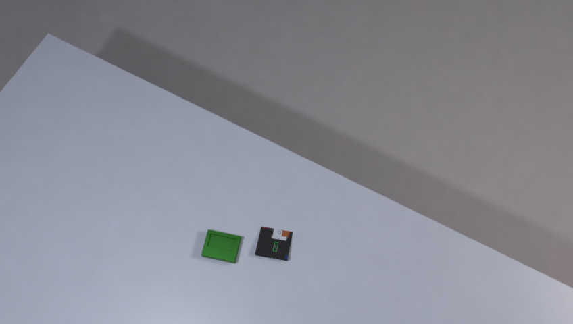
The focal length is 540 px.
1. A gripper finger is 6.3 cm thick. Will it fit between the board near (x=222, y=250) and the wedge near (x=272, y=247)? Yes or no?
no
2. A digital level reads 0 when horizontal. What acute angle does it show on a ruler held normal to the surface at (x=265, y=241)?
78 degrees
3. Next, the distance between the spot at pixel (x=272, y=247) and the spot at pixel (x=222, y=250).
9.9 cm
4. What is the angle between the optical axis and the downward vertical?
21 degrees
